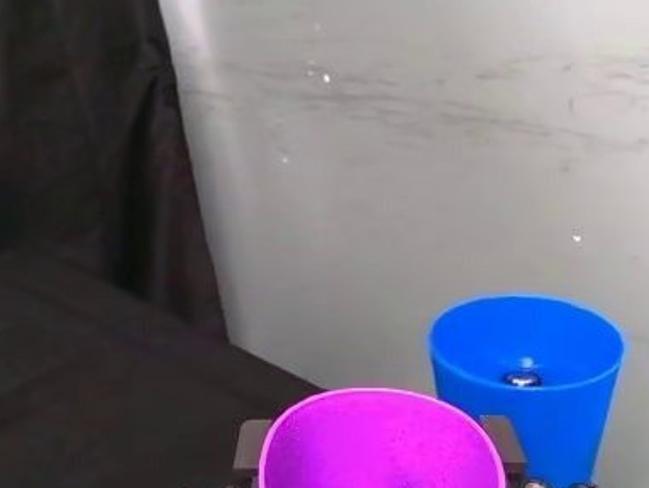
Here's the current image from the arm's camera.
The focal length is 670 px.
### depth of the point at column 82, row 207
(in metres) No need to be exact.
Close to 0.87 metres.

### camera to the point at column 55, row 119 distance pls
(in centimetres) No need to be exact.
Around 82 centimetres.

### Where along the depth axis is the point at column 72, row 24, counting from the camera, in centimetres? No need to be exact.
Close to 81 centimetres.

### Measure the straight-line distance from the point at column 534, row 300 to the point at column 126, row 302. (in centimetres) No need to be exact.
About 52 centimetres apart.

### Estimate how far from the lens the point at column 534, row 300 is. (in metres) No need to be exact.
That's 0.25 metres.

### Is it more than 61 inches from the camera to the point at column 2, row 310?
Nope.

